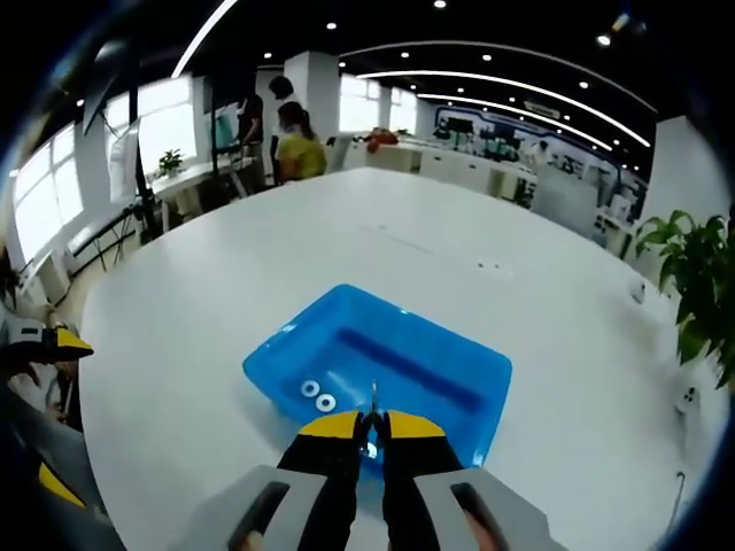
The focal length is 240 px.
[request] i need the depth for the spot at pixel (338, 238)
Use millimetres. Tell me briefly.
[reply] Looks like 417 mm.
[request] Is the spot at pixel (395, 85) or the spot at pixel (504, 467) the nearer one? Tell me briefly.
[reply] The spot at pixel (504, 467), by the look of it.
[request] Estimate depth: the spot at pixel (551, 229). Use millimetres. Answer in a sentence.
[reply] Its depth is about 592 mm.
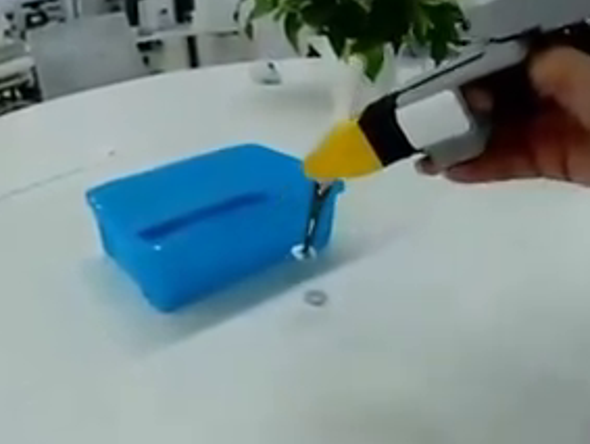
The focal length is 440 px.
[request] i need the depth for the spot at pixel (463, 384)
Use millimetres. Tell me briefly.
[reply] Looks like 235 mm.
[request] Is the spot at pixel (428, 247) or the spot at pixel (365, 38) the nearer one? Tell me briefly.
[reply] The spot at pixel (428, 247), by the look of it.
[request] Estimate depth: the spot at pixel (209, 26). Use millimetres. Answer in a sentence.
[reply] Its depth is about 3027 mm.
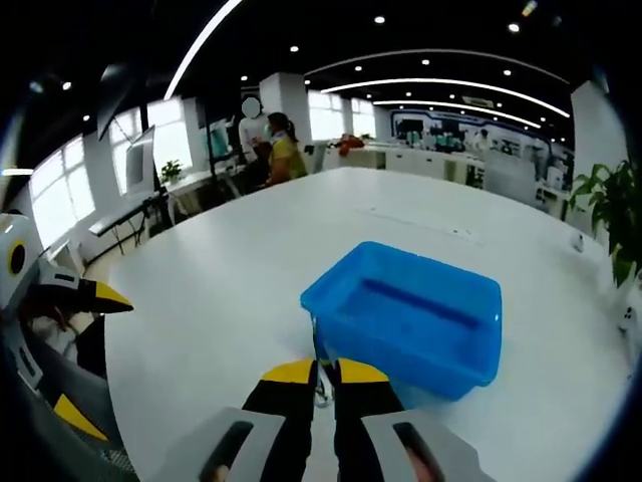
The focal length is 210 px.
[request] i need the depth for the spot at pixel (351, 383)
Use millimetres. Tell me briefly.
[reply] Looks like 77 mm.
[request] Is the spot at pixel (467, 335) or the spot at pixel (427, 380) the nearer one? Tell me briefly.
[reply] The spot at pixel (427, 380), by the look of it.
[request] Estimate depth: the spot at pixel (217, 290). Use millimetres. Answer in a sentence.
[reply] Its depth is about 270 mm.
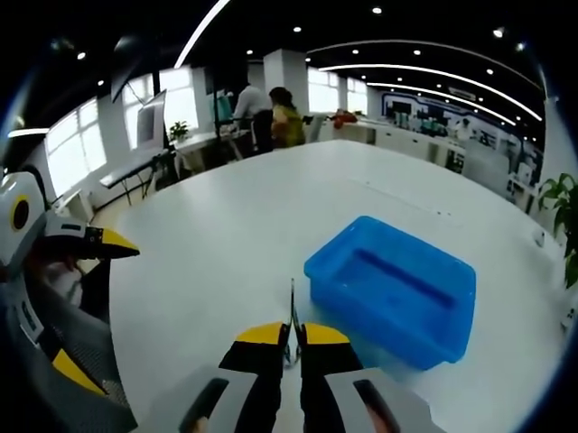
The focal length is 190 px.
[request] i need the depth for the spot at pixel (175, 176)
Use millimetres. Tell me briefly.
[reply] Looks like 728 mm.
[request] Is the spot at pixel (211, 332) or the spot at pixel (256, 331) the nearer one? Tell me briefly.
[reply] The spot at pixel (256, 331), by the look of it.
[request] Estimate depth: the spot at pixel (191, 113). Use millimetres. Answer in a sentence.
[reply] Its depth is about 3257 mm.
